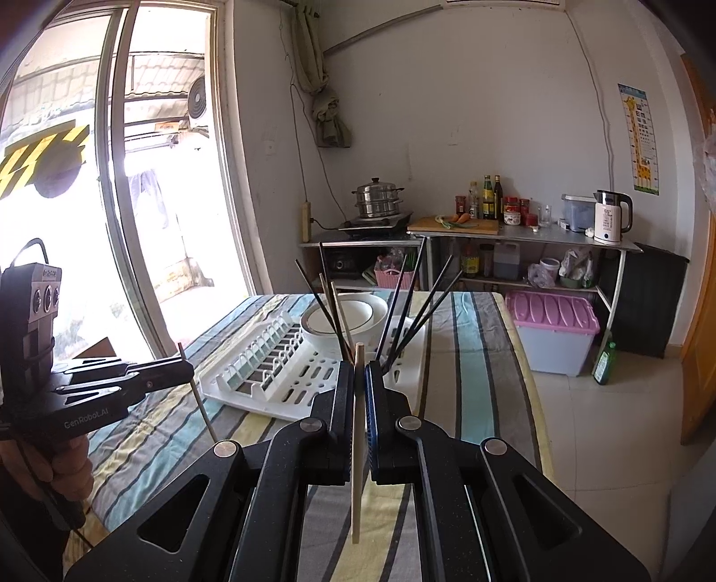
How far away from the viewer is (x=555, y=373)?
1160mm

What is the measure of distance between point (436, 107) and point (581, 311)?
1.424 m

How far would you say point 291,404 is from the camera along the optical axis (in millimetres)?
388

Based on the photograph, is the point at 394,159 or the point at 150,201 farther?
the point at 150,201

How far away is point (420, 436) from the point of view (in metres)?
0.071

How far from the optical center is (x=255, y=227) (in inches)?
51.66

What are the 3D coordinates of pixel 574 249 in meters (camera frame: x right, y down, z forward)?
(1.157, -0.267, 1.103)

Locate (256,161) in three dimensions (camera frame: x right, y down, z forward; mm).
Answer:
(-513, -711, 1225)

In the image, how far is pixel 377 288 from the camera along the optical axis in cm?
149.7

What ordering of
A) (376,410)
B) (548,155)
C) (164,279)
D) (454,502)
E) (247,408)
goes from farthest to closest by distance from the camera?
(164,279) → (548,155) → (247,408) → (376,410) → (454,502)

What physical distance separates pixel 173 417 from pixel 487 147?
178.4cm

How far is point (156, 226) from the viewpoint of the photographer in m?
2.167

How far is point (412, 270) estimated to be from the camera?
1367 millimetres

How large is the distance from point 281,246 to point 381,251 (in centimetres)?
57.1

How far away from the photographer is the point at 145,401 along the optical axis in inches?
16.05

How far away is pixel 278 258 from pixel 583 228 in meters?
1.657

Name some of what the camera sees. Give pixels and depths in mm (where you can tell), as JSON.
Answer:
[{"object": "pale chopstick", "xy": [358, 470]}, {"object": "pink-lidded bin", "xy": [555, 331], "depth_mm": 1051}]

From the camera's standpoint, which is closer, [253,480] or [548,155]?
[253,480]
